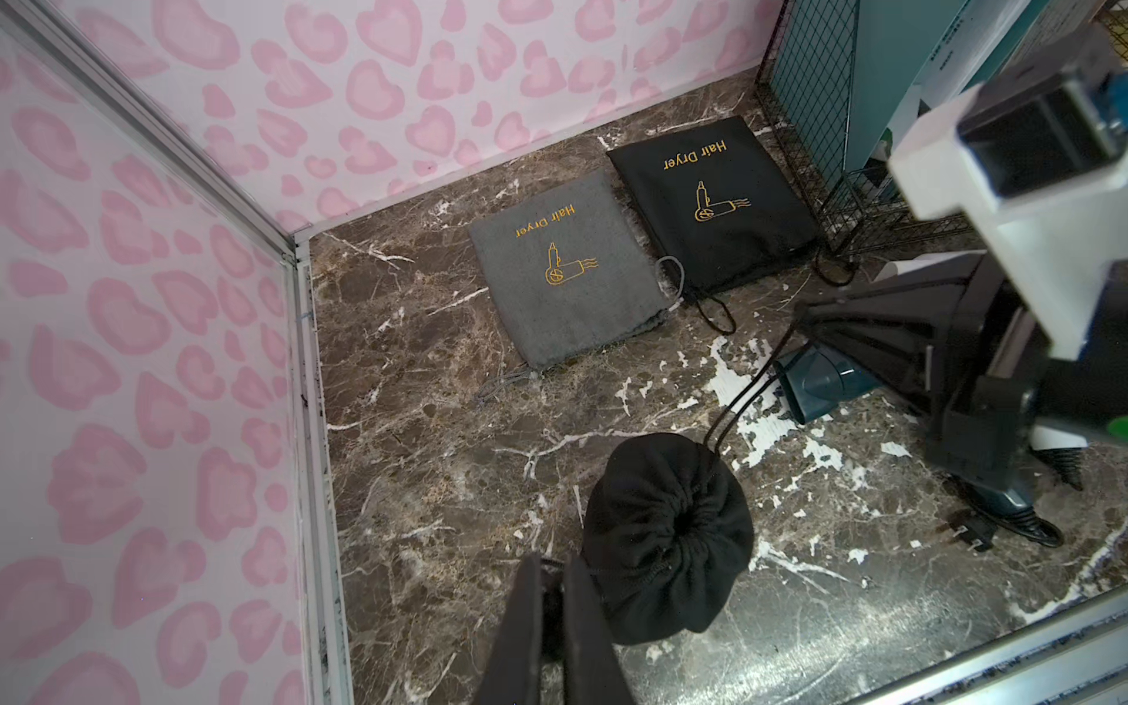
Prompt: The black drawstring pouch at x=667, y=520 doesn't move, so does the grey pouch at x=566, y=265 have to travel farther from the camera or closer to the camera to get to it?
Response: Closer

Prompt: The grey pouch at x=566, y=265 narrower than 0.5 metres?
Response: Yep

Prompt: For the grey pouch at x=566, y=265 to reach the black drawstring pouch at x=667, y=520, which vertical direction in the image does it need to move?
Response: Down

